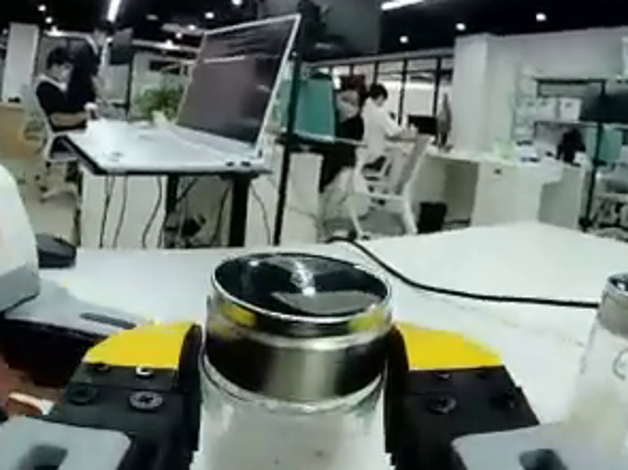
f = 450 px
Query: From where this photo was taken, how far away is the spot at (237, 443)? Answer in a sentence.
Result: The range from the camera to the spot at (237, 443) is 108 mm.
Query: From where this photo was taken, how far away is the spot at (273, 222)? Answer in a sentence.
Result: The range from the camera to the spot at (273, 222) is 2163 mm.
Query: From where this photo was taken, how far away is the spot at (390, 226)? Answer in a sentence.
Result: The range from the camera to the spot at (390, 226) is 2552 mm.
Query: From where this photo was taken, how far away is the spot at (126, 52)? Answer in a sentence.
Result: The range from the camera to the spot at (126, 52) is 3773 mm.
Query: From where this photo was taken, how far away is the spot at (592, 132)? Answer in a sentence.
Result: The range from the camera to the spot at (592, 132) is 3160 mm.
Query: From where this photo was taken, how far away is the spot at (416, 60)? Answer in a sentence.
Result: The range from the camera to the spot at (416, 60) is 5309 mm.
